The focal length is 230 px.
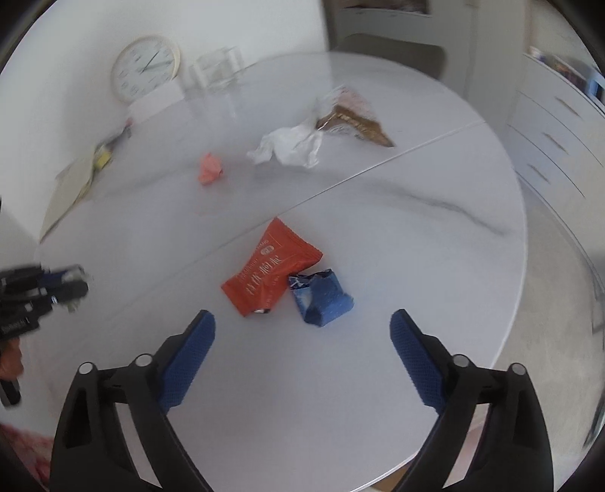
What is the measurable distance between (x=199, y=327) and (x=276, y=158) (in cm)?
24.1

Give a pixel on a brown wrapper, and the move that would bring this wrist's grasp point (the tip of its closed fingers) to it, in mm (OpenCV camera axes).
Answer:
[359, 121], offset (66, -185, 106)

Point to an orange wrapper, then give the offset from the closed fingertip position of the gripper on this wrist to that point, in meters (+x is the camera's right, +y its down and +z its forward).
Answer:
(270, 273), offset (-0.024, -0.020, 0.039)

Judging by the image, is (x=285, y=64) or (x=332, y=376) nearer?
(x=332, y=376)

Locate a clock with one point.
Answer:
(146, 68)

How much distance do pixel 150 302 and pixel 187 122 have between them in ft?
1.395

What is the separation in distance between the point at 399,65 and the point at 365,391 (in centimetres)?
77.0

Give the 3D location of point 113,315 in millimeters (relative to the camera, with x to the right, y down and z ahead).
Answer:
(-220, 76, 198)

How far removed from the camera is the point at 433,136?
27.4 cm

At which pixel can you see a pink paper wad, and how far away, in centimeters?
[209,168], 26.6 centimeters

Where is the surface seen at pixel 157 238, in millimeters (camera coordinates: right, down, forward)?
(-176, -14, 245)

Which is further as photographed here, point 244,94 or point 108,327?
point 244,94

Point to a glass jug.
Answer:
(219, 70)

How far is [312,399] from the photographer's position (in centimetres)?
14.1

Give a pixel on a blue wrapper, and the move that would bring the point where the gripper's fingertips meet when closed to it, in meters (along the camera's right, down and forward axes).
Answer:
(323,299), offset (0.012, -0.006, 0.011)

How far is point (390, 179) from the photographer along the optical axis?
236 mm

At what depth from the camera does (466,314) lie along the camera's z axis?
0.151 m

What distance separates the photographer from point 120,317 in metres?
0.196

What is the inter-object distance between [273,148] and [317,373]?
0.785 ft

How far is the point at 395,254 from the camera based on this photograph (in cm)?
19.0

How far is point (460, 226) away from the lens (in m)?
0.193

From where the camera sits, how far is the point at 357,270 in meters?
0.188
